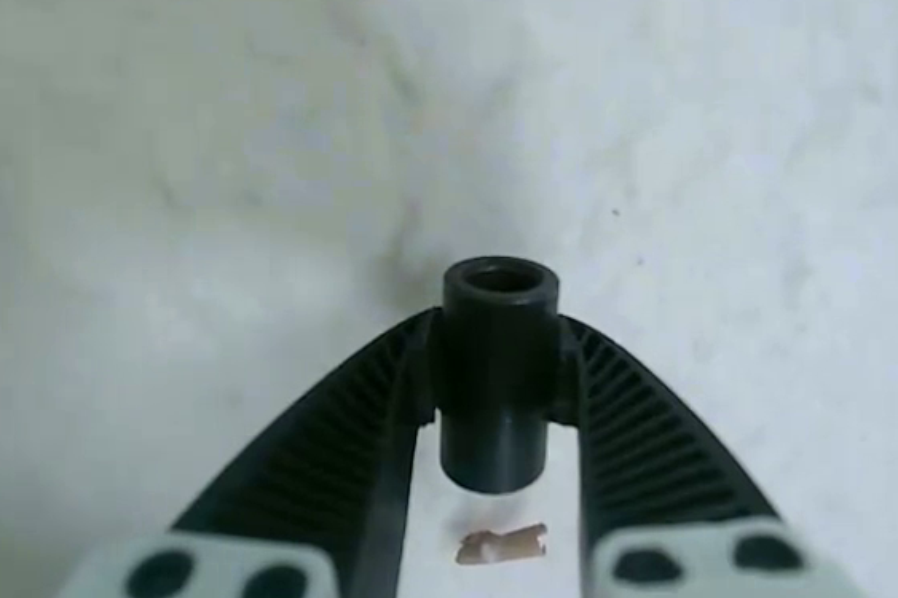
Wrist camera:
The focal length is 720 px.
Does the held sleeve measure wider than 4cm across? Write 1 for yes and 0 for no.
0
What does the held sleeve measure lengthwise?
4.0cm
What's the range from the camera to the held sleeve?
11.5cm
